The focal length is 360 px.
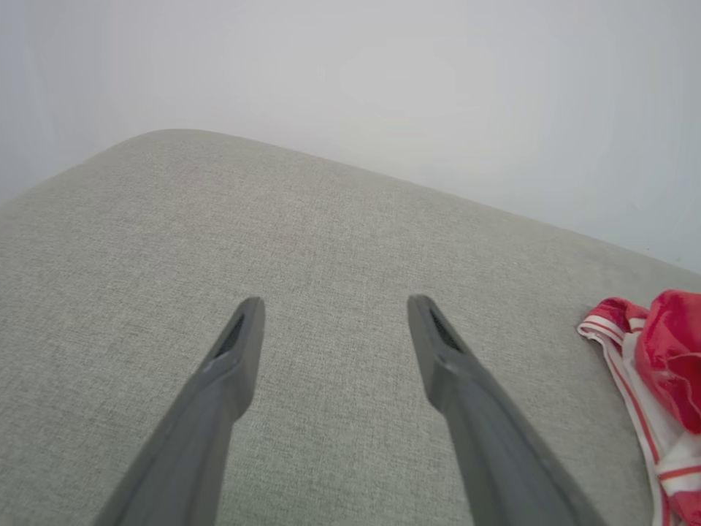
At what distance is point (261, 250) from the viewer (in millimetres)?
278

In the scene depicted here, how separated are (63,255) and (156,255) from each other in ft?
0.200

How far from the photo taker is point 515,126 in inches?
22.82

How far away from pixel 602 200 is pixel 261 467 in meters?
0.703

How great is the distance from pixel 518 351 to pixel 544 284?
10.0 centimetres

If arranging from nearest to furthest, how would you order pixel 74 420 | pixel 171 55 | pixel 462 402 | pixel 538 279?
1. pixel 462 402
2. pixel 74 420
3. pixel 538 279
4. pixel 171 55

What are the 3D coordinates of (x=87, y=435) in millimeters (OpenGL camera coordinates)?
(-122, -81, -162)

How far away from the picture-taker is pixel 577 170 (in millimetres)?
610

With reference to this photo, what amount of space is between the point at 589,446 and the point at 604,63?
0.551 m

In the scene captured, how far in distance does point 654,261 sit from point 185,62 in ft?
2.459

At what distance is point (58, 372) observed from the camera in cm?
17.8

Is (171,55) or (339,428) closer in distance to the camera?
(339,428)

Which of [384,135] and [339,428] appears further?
[384,135]

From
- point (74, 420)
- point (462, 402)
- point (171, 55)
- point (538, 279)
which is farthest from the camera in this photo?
point (171, 55)

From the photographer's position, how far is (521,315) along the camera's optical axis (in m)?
0.282

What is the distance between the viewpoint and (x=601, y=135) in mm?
573

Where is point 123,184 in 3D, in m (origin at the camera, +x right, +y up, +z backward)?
(-0.214, 0.074, -0.326)

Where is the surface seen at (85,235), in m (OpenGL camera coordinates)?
(-0.198, 0.020, -0.258)

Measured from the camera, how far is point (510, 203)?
65.6 cm

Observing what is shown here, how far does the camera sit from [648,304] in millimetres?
343

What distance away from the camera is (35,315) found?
19.9 centimetres

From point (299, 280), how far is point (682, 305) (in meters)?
0.270

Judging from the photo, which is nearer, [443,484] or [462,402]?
[462,402]
